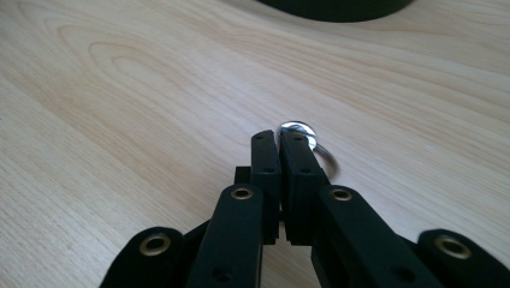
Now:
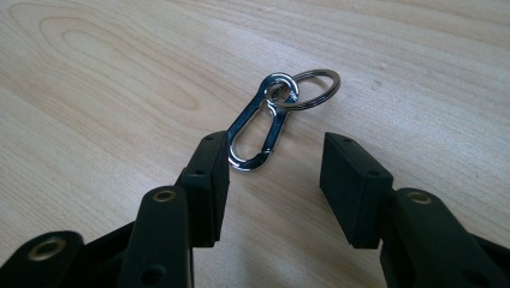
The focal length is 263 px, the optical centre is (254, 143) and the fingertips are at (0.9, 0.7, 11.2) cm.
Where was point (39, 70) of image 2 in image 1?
[78, 86]
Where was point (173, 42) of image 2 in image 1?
[232, 83]
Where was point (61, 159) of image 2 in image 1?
[84, 180]
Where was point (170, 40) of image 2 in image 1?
[228, 80]
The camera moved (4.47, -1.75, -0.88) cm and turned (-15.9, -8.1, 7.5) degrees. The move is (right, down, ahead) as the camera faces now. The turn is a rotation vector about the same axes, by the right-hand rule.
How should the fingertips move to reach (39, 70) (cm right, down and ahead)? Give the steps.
Match in image 1: (78, 86)
Lens distortion: small
Corrected for the turn = (78, 86) rotated by (15.9, 8.1, -7.5) degrees = (105, 34)
Shift in x = 105 − 39 = 66 px
Pixels from centre = 105 − 254 = -149 px
Depth = (focal length × move right − pixels from centre × move ahead) ÷ shift = (263 × 4.47 − (-149) × (-0.88)) ÷ 66 = (1175.61 − 131.12) ÷ 66 = 1044.49 ÷ 66 = 15.8 cm
Right of the camera ≈ -13.1 cm
Down from the camera ≈ -4.5 cm
From the fingertips = (right, down, depth) − fingertips = (-13.1, -4.5, 15.8) − (0.9, 0.7, 11.2) = (-14.0, -5.2, 4.6) cm
Between the fingers? no
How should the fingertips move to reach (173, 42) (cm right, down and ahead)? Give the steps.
Match in image 1: (232, 83)
Lens distortion: small
Corrected for the turn = (232, 83) rotated by (15.9, 8.1, -7.5) degrees = (255, 1)
Shift in x = 255 − 173 = 82 px
Pixels from centre = 255 − 254 = 1 px
Depth = (focal length × move right − pixels from centre × move ahead) ÷ shift = (263 × 4.47 − 1 × (-0.88)) ÷ 82 = (1175.61 − (-0.88)) ÷ 82 = 1176.49 ÷ 82 = 14.3 cm
Right of the camera = (x − centre x) × depth ÷ focal length = (173 − 254) × 14.3 ÷ 263 = -4.4 cm
Down from the camera = (y − centre y) × depth ÷ focal length = (42 − 143) × 14.3 ÷ 263 = -5.5 cm
From the fingertips = (right, down, depth) − fingertips = (-4.4, -5.5, 14.3) − (0.9, 0.7, 11.2) = (-5.3, -6.2, 3.1) cm
Between the fingers? no
